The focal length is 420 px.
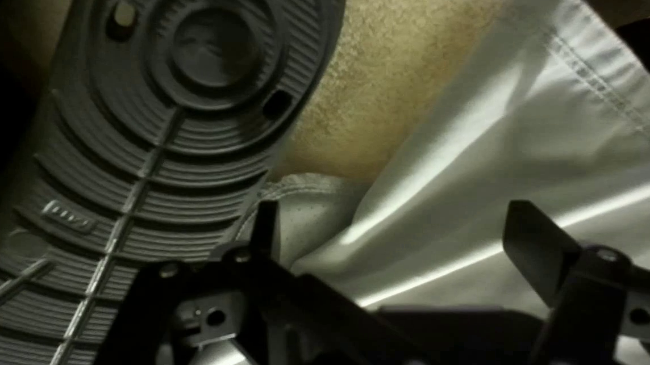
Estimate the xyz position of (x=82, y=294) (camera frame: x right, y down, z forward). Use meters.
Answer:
(-0.095, 0.044, 0.163)

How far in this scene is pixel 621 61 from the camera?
135 millimetres

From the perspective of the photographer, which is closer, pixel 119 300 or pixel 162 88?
pixel 162 88

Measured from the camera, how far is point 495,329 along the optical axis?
3.60 inches

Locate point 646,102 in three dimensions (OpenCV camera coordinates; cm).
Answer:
(10.8, -2.7, 14.2)

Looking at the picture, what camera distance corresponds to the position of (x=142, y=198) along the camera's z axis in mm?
150

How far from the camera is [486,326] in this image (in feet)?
0.303

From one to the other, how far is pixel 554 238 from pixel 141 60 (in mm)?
142

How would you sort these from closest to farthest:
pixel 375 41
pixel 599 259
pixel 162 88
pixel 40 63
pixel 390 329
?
pixel 390 329 → pixel 599 259 → pixel 162 88 → pixel 375 41 → pixel 40 63

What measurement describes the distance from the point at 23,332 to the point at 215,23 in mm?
142

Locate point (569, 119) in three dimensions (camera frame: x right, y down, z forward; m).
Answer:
(0.084, -0.022, 0.146)

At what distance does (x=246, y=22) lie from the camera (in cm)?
13.4

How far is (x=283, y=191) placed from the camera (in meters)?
0.181

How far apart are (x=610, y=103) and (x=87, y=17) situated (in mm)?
171

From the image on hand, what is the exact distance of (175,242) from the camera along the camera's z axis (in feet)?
0.534

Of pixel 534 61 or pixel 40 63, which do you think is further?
pixel 40 63

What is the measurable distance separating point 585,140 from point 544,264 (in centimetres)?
4.9

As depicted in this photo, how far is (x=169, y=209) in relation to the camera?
0.509ft

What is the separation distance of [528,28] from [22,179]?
17.5cm

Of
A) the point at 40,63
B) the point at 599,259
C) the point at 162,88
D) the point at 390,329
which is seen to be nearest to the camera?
the point at 390,329

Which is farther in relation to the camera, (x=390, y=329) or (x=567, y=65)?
(x=567, y=65)

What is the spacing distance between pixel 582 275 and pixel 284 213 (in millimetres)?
114

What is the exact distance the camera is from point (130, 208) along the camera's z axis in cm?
15.1
